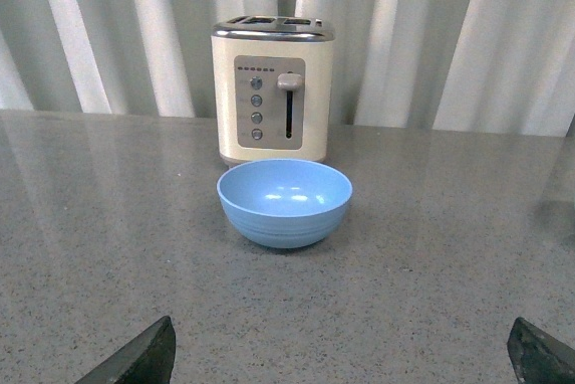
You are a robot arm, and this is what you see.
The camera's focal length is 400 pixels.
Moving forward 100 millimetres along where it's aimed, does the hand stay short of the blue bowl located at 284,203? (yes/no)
Yes
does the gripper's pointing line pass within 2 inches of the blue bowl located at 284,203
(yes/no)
No
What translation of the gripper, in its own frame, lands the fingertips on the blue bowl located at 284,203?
Left: 27 millimetres, down: 115 millimetres, forward: 339 millimetres
